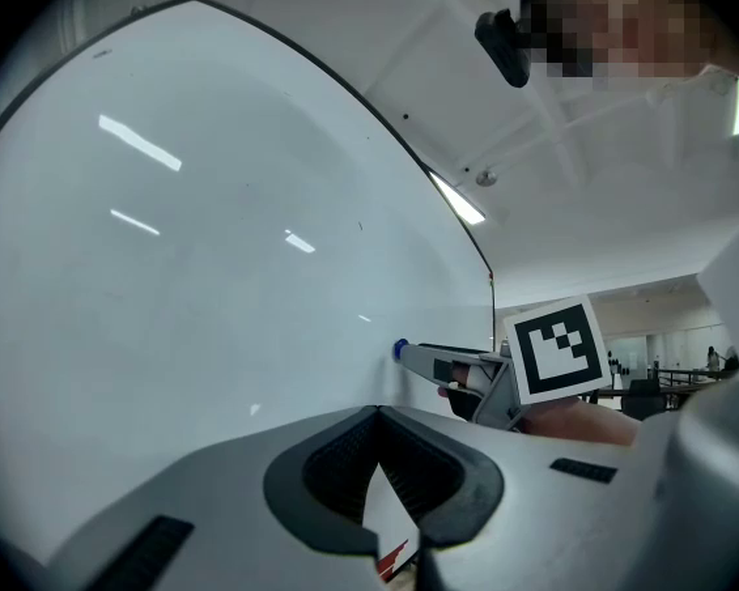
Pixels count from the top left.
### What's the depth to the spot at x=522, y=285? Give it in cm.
243.1 cm

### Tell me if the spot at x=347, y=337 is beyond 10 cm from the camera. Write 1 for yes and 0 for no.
1

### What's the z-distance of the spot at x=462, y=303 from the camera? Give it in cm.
46.4 cm

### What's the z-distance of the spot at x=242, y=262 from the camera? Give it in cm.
13.8 cm

